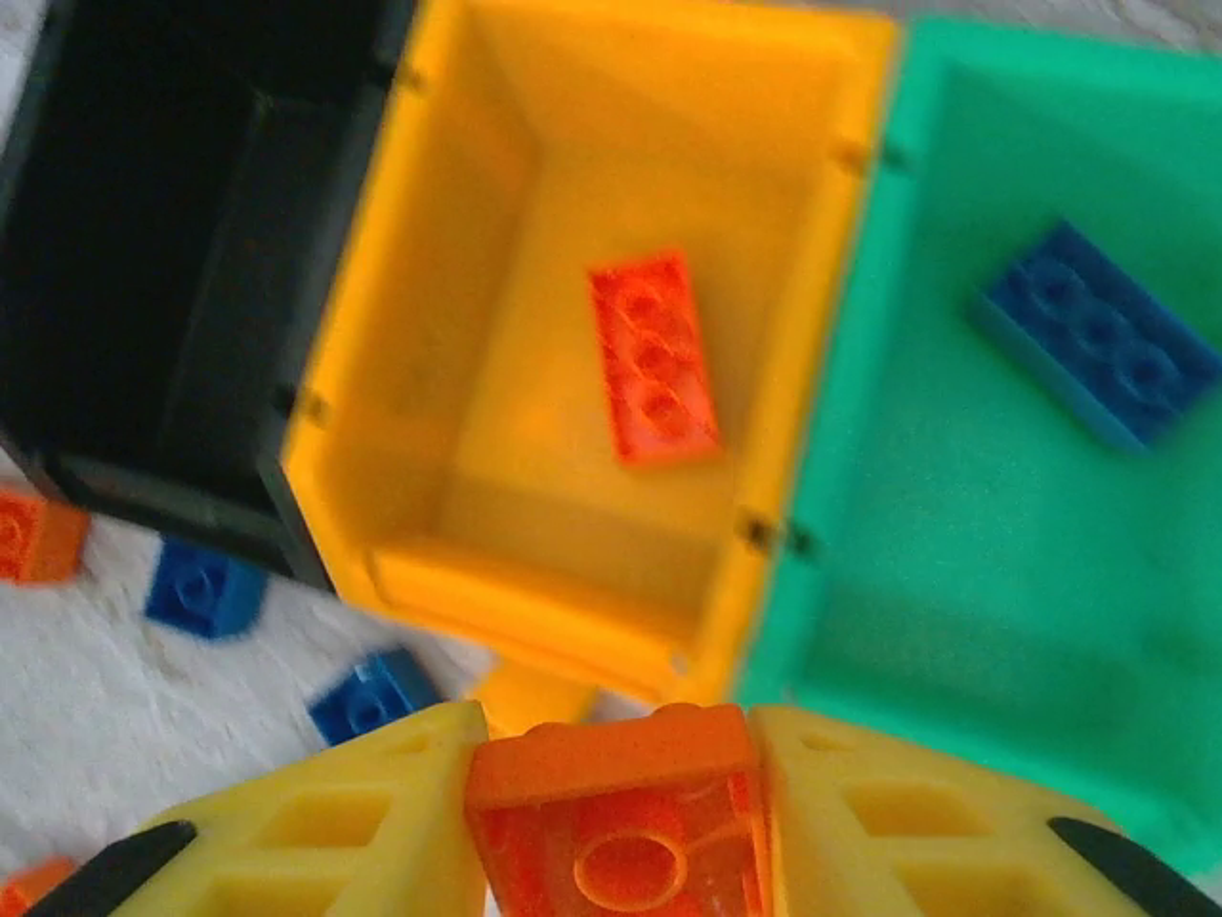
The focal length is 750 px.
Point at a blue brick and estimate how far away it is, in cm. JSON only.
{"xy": [1093, 335], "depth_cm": 20.9}
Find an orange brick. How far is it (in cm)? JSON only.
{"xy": [621, 841], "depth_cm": 8.0}
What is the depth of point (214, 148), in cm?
27.6
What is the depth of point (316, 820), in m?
0.07
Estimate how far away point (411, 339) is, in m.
0.21
